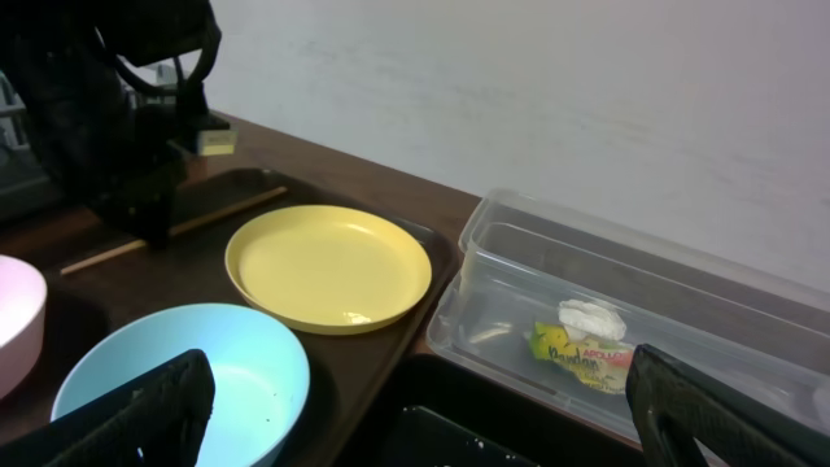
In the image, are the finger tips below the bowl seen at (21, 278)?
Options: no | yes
yes
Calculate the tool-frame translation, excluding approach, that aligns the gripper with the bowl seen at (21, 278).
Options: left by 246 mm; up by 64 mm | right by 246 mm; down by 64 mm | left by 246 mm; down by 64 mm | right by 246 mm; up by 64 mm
left by 246 mm; down by 64 mm
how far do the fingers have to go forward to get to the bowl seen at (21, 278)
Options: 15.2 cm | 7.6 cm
15.2 cm
